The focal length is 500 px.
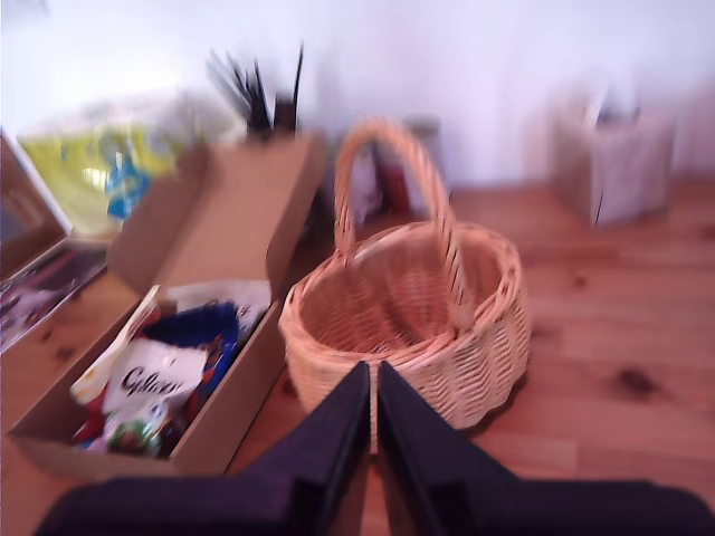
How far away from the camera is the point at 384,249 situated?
50.0 centimetres

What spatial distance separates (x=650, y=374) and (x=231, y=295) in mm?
417

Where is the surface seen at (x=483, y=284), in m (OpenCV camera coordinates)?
(0.114, 0.013, 0.490)

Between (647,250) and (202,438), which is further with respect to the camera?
(647,250)

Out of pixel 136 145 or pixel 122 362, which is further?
pixel 136 145

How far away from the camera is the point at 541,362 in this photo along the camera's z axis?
47.9 cm

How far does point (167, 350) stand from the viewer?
1.544 ft

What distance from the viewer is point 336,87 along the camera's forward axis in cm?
78.0

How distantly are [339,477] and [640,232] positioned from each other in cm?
63.0

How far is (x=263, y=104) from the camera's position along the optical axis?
28.68 inches

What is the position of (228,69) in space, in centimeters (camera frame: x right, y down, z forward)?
(-21.7, -32.0, 80.7)

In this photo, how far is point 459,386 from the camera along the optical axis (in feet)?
1.268

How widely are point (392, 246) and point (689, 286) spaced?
0.305 meters

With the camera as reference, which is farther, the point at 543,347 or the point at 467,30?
the point at 467,30

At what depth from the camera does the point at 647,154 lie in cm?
58.3

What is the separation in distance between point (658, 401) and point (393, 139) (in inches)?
11.97

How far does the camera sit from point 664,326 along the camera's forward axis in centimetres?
48.1
